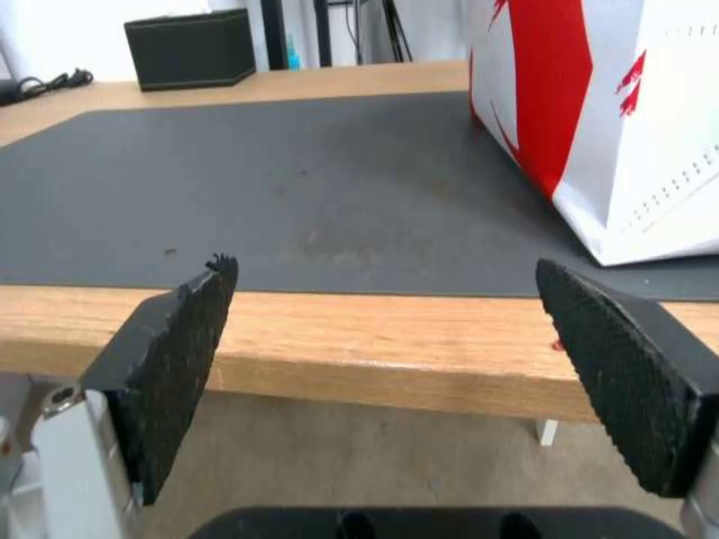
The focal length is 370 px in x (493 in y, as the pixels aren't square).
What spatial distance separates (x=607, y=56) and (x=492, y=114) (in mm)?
130

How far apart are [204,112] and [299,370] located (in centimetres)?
47.7

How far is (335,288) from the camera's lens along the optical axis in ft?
0.803

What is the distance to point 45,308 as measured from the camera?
252mm

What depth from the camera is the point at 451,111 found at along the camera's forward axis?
48.3 centimetres

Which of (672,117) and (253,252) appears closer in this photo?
(672,117)

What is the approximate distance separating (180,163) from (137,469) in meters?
0.399

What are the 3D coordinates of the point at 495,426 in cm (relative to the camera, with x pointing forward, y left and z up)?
(106.6, -39.3, -35.3)

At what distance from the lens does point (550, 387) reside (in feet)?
0.619

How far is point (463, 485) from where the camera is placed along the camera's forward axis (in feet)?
3.116

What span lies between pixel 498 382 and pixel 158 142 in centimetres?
47.1

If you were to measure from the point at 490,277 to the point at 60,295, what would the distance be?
30.2 centimetres

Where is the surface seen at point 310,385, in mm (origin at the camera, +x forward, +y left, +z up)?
(211, 29, -52)

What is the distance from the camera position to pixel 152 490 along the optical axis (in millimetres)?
75

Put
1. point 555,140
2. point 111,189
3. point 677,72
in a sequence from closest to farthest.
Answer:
point 677,72, point 555,140, point 111,189

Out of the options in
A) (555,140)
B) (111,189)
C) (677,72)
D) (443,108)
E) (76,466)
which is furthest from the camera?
(443,108)

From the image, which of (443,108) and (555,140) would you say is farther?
(443,108)

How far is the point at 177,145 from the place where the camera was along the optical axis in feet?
1.529

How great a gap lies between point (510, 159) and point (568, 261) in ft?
0.459

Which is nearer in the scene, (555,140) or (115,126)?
(555,140)

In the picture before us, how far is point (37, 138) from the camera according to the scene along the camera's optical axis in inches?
21.07

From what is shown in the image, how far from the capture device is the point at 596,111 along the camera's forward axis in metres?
0.212

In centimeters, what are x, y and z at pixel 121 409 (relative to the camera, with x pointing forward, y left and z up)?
(7.0, 4.6, -2.1)
